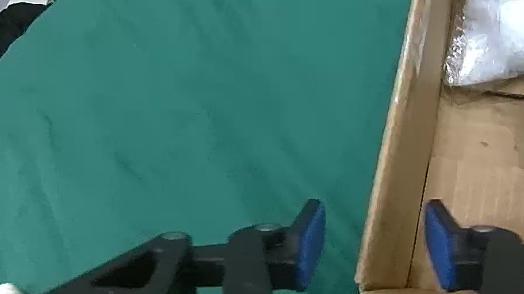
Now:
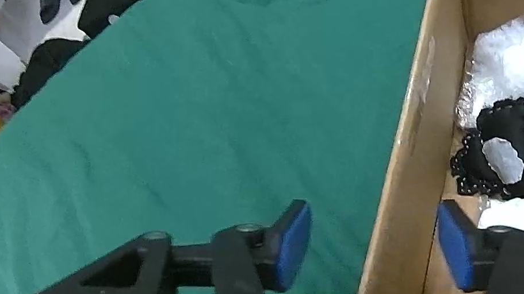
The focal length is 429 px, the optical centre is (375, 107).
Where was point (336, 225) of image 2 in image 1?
[315, 191]
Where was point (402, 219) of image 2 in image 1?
[398, 186]
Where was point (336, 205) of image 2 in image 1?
[315, 170]
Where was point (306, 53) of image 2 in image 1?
[280, 8]
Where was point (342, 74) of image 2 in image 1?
[319, 30]
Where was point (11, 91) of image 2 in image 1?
out of view
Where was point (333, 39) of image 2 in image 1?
out of view
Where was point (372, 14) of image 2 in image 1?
out of view
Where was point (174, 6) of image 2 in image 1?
out of view
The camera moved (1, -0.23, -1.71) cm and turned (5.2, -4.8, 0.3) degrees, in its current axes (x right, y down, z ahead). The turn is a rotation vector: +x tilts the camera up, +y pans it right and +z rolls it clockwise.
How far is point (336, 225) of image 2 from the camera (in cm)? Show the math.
Match in image 1: (315, 191)
Lens distortion: small
Corrected for the turn = (315, 191) rotated by (-5.2, 4.8, -0.3) degrees = (351, 232)
Parallax in x = 351 − 336 = 15 px
Pixels from centre = 351 − 375 = -24 px
Depth = (focal length × move right − pixels from centre × move ahead) ÷ parallax = (429 × 1 − (-24) × (-1.71)) ÷ 15 = (429 − 41.04) ÷ 15 = 387.96 ÷ 15 = 25.9 cm
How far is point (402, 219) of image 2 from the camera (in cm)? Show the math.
Match in image 1: (398, 186)
Lens distortion: small
Corrected for the turn = (398, 186) rotated by (-5.2, 4.8, -0.3) degrees = (436, 228)
Parallax in x = 436 − 402 = 34 px
Pixels from centre = 436 − 375 = 61 px
Depth = (focal length × move right − pixels from centre × move ahead) ÷ parallax = (429 × 1 − 61 × (-1.71)) ÷ 34 = (429 − (-104.31)) ÷ 34 = 533.31 ÷ 34 = 15.7 cm
